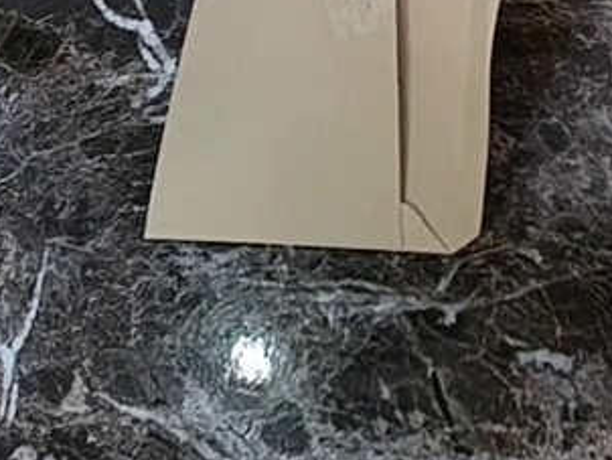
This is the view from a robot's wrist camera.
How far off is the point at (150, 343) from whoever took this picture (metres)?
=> 0.233 m
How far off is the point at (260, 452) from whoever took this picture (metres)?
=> 0.207 m
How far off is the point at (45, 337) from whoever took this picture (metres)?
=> 0.253 m
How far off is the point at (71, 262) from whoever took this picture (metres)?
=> 0.257 m
